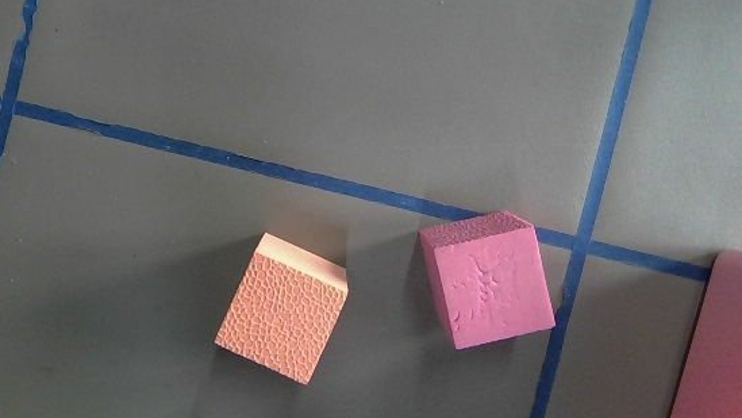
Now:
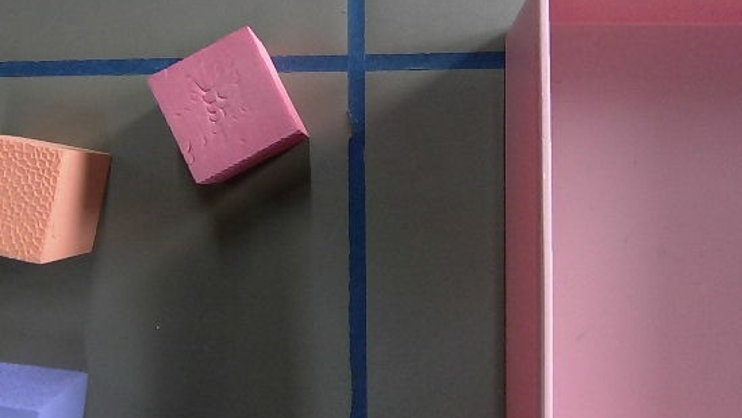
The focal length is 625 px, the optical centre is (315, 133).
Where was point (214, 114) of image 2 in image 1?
[485, 294]
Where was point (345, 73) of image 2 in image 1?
[569, 252]
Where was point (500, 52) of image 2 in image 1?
[707, 268]
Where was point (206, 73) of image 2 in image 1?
[487, 258]
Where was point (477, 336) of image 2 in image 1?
out of view
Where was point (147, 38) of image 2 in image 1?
[402, 175]
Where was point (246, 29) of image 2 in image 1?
[531, 229]
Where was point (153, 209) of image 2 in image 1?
[372, 326]
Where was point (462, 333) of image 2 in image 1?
out of view
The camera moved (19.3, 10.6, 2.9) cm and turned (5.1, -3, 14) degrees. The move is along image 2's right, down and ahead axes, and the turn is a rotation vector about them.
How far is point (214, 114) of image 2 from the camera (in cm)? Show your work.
Match in image 1: (485, 294)
Lens distortion: small
With the camera's turn undone = (485, 294) rotated by (-5.1, 3, -14) degrees = (568, 305)
Parallax in x = 568 - 214 = 354 px
Pixels from centre = 568 - 315 = 253 px
Depth = (focal length · move right - pixels from centre · move ahead) / parallax = (625 · 19.3 - 253 · 2.9) / 354 = (12062.5 - 733.7) / 354 = 11328.8 / 354 = 32.0 cm
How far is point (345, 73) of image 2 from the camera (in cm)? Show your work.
Match in image 1: (569, 252)
Lens distortion: small
With the camera's turn undone = (569, 252) rotated by (-5.1, 3, -14) degrees = (642, 241)
Parallax in x = 642 - 345 = 297 px
Pixels from centre = 642 - 315 = 327 px
Depth = (focal length · move right - pixels from centre · move ahead) / parallax = (625 · 19.3 - 327 · 2.9) / 297 = (12062.5 - 948.3) / 297 = 11114.2 / 297 = 37.4 cm
